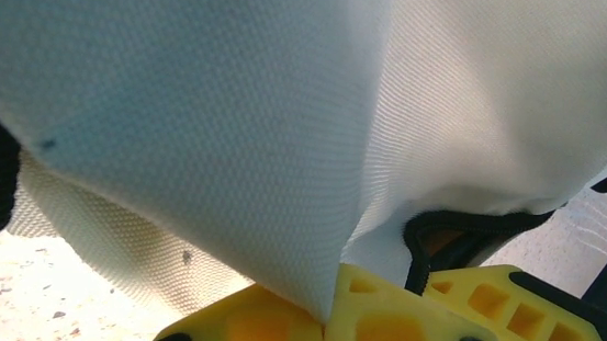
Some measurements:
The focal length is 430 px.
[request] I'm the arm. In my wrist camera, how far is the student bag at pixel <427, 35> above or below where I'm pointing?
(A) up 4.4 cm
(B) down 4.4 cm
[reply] (A) up 4.4 cm
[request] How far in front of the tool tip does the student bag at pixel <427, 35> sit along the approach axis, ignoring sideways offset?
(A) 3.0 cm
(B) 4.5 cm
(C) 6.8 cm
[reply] (B) 4.5 cm
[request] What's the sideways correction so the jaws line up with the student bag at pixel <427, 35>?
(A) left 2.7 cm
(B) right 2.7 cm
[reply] (B) right 2.7 cm
